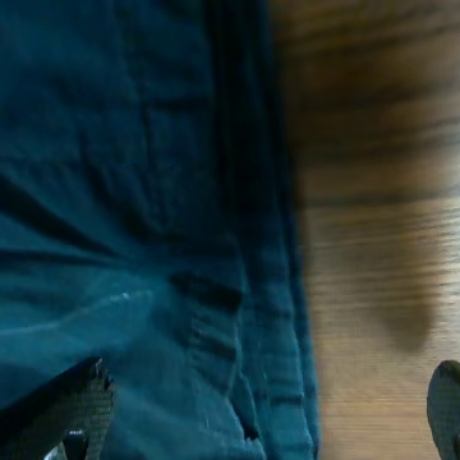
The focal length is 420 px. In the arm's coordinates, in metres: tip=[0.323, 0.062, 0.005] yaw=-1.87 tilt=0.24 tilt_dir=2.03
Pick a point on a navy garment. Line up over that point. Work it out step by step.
Navy garment: pixel (82, 228)
Where the gripper would land: (279, 333)
Offset right in the image ~ -0.047 m
Offset up in the image ~ 0.028 m
Image right, in the arm's axes = (cos(yaw), sin(yaw)) = (cos(-1.87), sin(-1.87)) = (-0.295, -0.956)
Image up, in the arm's axes = (-sin(yaw), cos(yaw)) = (0.956, -0.295)
Move = offset right * image right + offset up * image up = -0.047 * (-0.295, -0.956) + 0.028 * (0.956, -0.295) = (0.041, 0.037) m
New position = tip + move = (0.323, 0.062) + (0.041, 0.037) = (0.364, 0.099) m
Length of the move = sqrt(0.041**2 + 0.037**2) = 0.055 m
Lined up already (within 0.02 m)? 0.055 >= 0.02, so no
